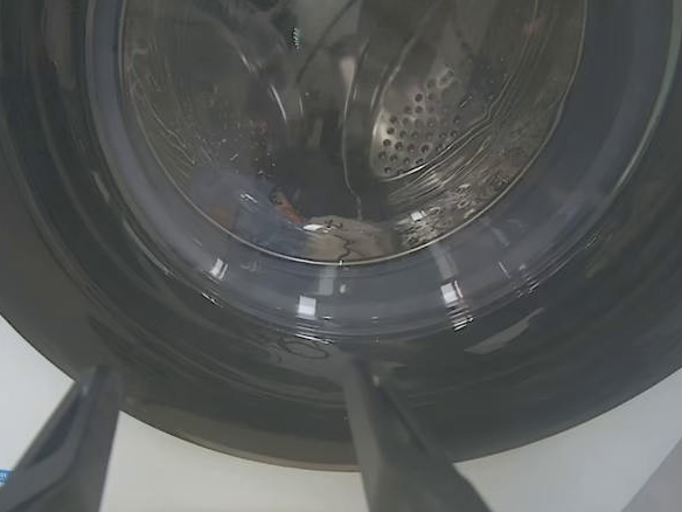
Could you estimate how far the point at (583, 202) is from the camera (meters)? ~0.35 m.
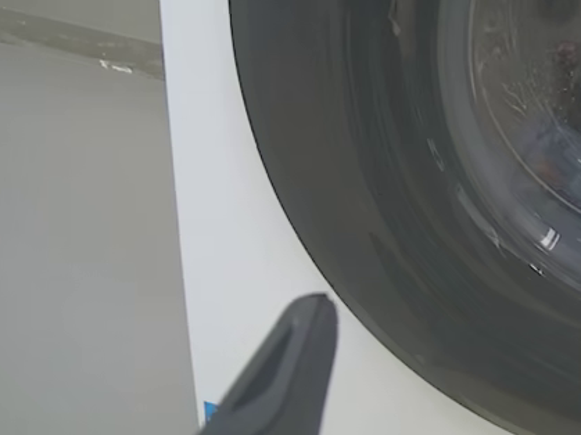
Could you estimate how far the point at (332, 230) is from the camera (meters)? ~0.38 m.
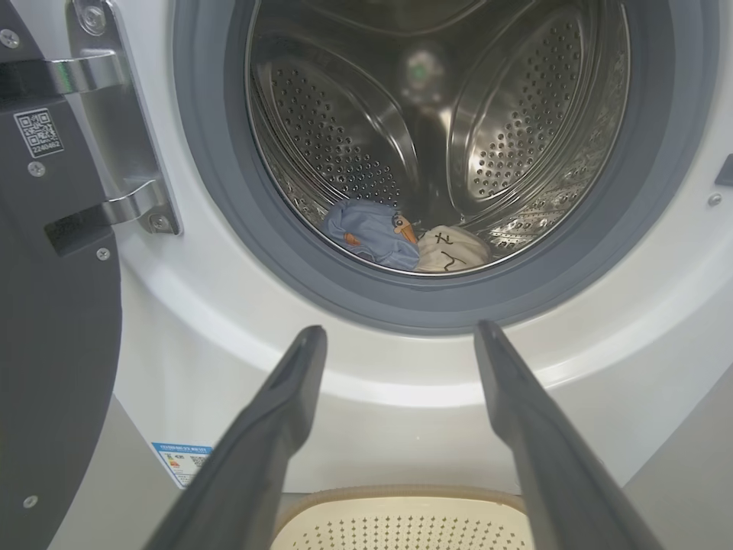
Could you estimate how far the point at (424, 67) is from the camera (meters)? ~0.50 m.
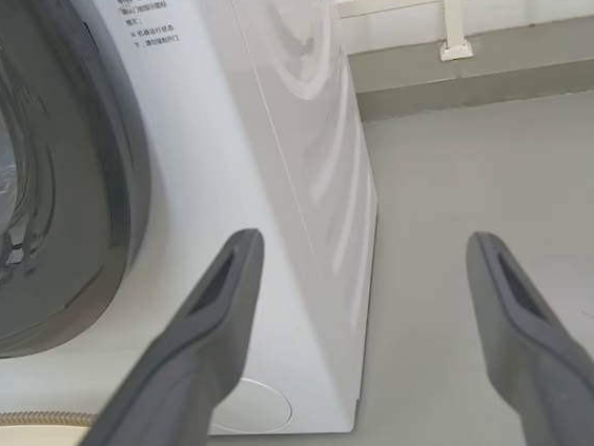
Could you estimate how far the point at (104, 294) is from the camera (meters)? ~0.40 m.
